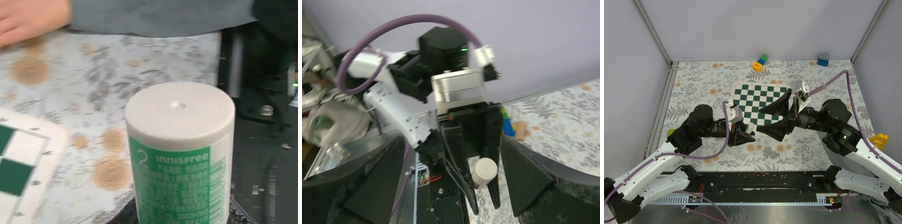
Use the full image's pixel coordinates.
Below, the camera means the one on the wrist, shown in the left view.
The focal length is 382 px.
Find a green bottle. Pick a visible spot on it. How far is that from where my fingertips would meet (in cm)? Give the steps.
Where the fingertips would meet: pixel (184, 199), depth ~ 14.9 cm
Green bottle: pixel (180, 200), depth ~ 8.2 cm
Ahead = object depth - fingertip depth = 8.2 - 14.9 = -6.7 cm
Right of the fingertips ~ 0.0 cm
Down from the fingertips ~ -0.8 cm
Total distance = sqrt(ahead**2 + right**2 + down**2) = sqrt((-6.7)**2 + 0.0**2 + (-0.8)**2) = 6.7 cm
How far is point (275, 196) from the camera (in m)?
0.449
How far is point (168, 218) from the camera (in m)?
0.086
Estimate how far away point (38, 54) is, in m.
0.483
